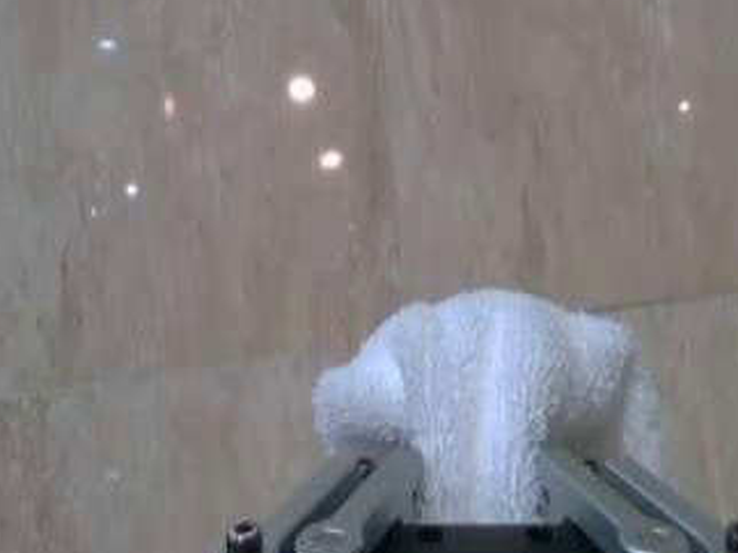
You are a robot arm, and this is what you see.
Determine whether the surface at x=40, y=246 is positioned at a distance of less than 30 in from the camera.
yes
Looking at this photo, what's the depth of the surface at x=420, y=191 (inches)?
Roughly 12.7 in.
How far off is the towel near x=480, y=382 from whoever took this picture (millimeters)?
Around 181 mm.
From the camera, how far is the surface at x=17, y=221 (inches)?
Roughly 12.9 in from the viewpoint.
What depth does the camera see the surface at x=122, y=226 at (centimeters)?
Roughly 32.7 cm.
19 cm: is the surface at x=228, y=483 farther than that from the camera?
yes
